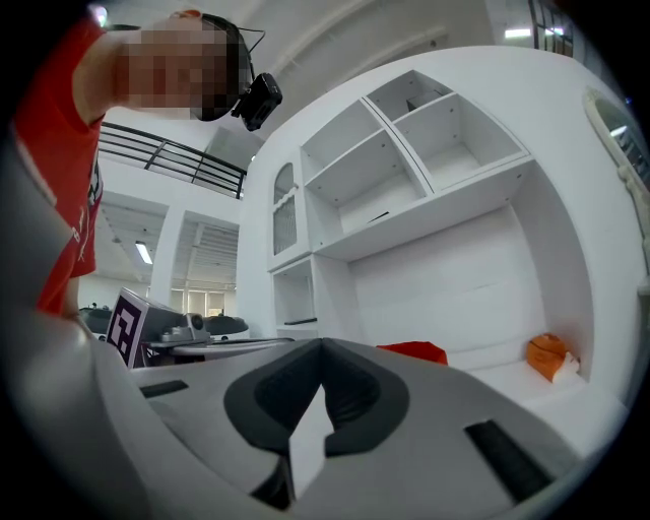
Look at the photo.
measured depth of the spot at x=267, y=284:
116 cm.
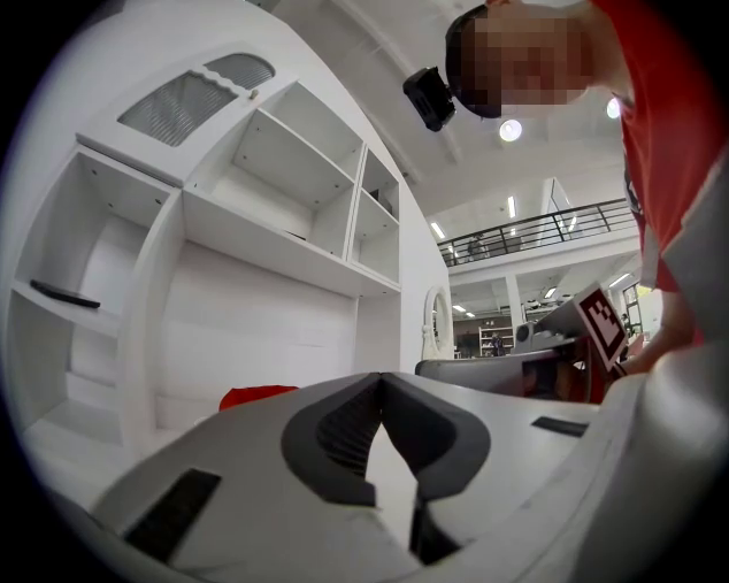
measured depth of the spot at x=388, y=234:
73 cm.
